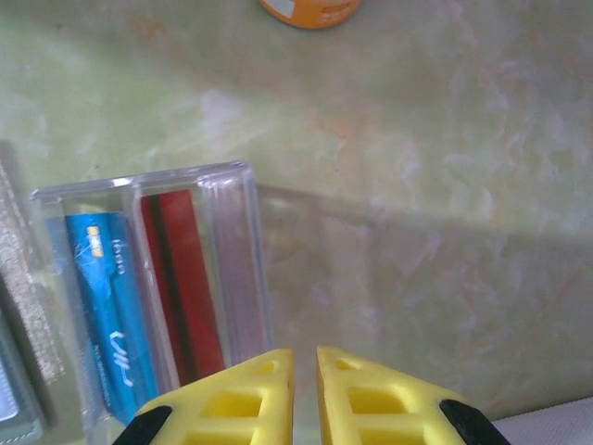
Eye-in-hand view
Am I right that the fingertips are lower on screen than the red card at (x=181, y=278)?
yes
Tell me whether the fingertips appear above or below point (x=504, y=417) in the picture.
above
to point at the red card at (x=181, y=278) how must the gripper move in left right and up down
0.039 m left, then 0.008 m up
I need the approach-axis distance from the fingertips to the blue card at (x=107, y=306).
0.036 m
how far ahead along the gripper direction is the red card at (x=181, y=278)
0.027 m
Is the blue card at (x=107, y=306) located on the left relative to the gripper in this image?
yes
